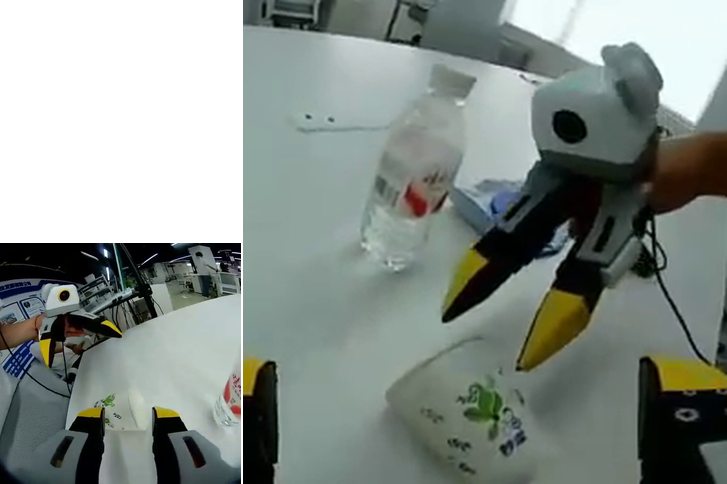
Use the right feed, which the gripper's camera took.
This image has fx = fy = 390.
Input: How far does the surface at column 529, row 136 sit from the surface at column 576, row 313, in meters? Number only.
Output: 0.687
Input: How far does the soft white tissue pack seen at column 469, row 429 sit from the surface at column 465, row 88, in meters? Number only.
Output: 0.214
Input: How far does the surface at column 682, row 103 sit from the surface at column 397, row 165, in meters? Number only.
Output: 2.520
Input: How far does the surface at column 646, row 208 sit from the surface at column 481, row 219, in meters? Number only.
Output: 0.216
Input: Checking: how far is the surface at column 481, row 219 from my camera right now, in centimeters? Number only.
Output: 42.4
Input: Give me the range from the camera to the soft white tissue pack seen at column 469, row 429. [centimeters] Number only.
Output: 18.3
